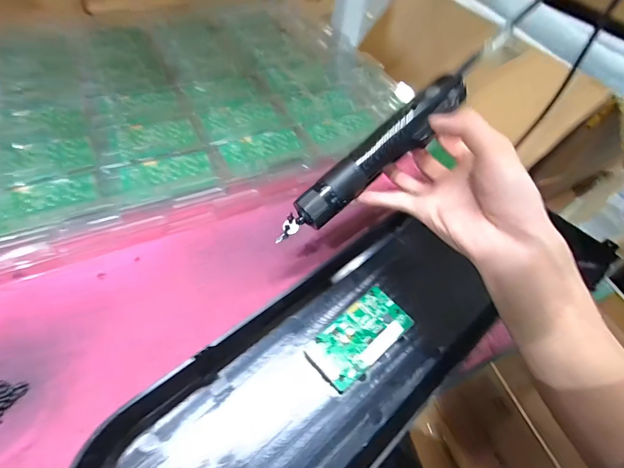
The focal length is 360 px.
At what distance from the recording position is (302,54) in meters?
0.571

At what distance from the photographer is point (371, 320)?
33.2 cm

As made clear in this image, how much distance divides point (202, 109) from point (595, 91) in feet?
1.893

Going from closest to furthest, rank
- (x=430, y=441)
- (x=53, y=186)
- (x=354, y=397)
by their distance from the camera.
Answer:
(x=354, y=397) < (x=53, y=186) < (x=430, y=441)

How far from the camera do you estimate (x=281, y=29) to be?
2.070 ft

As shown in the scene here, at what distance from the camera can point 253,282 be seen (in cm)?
35.1

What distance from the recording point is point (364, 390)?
30.2 centimetres

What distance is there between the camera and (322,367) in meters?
0.306

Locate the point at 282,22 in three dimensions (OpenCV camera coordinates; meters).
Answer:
(-0.053, -0.378, 0.652)

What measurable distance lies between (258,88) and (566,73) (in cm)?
36.9

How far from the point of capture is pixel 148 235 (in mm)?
367

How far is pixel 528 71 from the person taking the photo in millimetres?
464

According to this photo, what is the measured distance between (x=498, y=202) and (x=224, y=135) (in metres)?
0.321

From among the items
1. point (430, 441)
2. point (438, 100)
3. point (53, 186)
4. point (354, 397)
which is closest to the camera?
point (354, 397)

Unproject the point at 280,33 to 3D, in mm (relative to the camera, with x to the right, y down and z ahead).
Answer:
(-52, -337, 613)

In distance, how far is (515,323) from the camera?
0.266 m

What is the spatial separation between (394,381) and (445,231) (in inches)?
5.33

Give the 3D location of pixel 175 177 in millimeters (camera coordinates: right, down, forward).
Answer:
(-149, -62, 397)

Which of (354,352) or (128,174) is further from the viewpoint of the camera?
(128,174)

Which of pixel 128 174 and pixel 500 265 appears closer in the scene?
pixel 500 265

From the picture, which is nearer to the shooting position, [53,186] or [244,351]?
[244,351]

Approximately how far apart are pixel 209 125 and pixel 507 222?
1.170 feet

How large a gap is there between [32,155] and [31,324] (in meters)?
0.191
